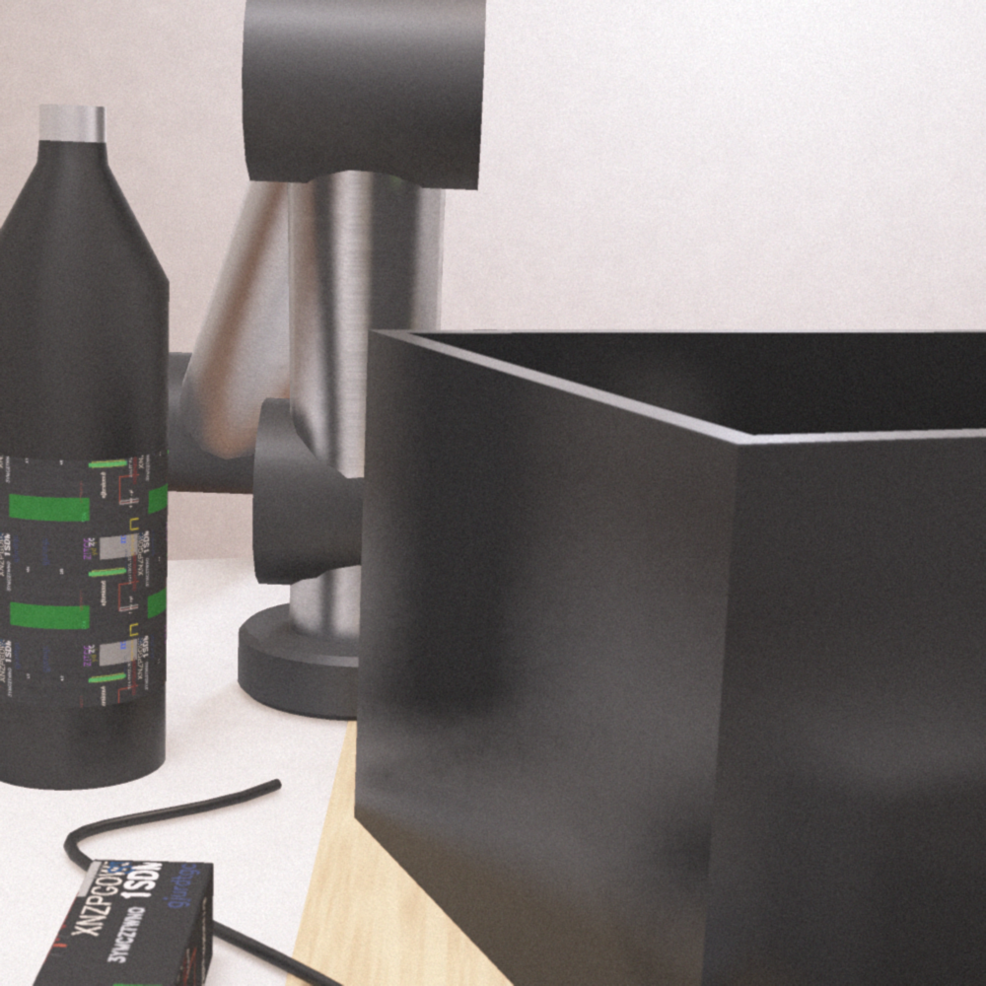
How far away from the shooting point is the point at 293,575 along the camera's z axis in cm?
94.7

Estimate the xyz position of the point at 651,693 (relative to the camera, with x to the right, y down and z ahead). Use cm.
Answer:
(4.8, 6.1, 53.9)

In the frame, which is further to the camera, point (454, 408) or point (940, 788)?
point (454, 408)

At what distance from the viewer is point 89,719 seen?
0.816 m

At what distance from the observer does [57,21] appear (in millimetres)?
4231

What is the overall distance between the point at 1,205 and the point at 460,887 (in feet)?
12.892

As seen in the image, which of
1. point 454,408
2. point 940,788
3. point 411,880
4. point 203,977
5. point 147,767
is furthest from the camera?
point 147,767

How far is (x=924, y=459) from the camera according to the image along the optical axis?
51.5 cm

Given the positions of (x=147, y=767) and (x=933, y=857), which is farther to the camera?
(x=147, y=767)

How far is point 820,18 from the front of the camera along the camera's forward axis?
4.009 m

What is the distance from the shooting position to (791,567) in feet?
1.651

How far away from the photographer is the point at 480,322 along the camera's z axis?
13.887 feet

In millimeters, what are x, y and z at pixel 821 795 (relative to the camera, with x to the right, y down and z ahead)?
(97, 89, 523)

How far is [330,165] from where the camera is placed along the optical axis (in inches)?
32.84

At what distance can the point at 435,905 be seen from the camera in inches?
27.87

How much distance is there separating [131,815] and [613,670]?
0.991 feet

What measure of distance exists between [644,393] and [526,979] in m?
0.283

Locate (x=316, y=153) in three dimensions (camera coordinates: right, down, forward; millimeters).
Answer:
(-83, -159, 828)

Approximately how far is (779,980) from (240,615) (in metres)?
0.660

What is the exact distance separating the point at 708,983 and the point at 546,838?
0.346 ft

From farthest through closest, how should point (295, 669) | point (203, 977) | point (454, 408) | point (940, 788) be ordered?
point (295, 669), point (454, 408), point (203, 977), point (940, 788)

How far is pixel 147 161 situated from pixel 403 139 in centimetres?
358.9
